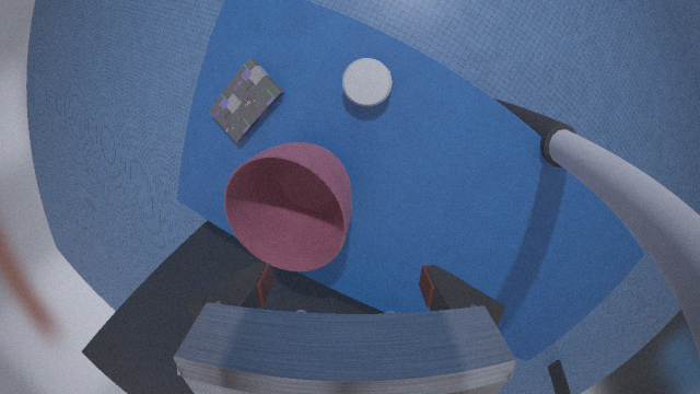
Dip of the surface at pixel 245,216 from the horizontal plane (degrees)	87°
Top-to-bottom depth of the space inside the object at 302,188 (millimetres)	165 millimeters
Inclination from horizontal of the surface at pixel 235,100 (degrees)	0°
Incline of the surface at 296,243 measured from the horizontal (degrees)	83°
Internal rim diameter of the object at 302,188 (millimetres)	205 millimeters
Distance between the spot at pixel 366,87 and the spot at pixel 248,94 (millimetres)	232 millimeters
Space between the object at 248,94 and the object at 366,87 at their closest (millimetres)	121 millimeters
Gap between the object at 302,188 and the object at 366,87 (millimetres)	96 millimeters
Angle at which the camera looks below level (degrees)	62°
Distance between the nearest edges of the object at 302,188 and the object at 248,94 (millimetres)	78 millimeters
